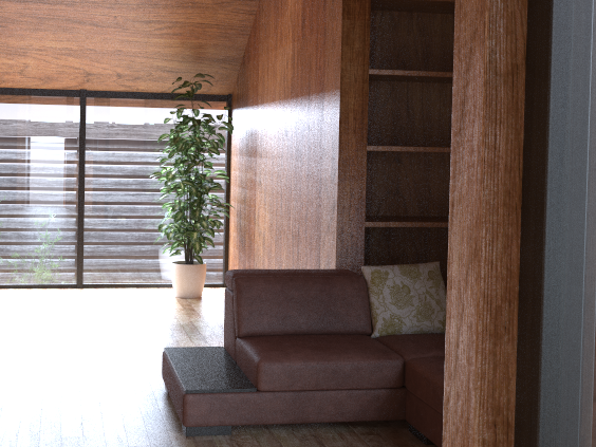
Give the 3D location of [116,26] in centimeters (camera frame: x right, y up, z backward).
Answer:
(-129, 140, -654)

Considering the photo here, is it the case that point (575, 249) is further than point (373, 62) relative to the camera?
No

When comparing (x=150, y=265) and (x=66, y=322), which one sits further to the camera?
(x=150, y=265)

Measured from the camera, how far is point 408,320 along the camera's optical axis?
4286 mm

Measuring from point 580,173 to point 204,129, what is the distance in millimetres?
6233

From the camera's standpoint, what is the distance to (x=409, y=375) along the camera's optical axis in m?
3.82

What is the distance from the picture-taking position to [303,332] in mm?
4206

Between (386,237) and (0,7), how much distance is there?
3121 millimetres

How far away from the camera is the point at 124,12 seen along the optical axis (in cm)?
640

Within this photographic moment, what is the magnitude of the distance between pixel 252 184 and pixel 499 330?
18.0 feet

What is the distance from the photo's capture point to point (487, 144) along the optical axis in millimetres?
1202

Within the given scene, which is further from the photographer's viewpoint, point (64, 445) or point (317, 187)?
point (317, 187)

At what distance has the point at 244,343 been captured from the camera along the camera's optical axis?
13.2 ft

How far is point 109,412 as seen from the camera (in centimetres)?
399

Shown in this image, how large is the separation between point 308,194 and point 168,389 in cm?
150

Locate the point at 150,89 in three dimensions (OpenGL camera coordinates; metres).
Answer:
(-1.16, 1.06, -7.28)

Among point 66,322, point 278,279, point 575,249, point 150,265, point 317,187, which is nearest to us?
point 575,249

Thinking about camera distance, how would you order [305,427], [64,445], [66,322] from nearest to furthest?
[64,445]
[305,427]
[66,322]

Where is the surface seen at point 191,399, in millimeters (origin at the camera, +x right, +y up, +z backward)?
(-416, -688, -3681)

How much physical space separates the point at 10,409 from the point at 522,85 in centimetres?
330

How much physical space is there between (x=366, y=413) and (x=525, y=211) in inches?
109

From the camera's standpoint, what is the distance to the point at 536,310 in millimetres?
1187

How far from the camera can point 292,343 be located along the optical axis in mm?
3980
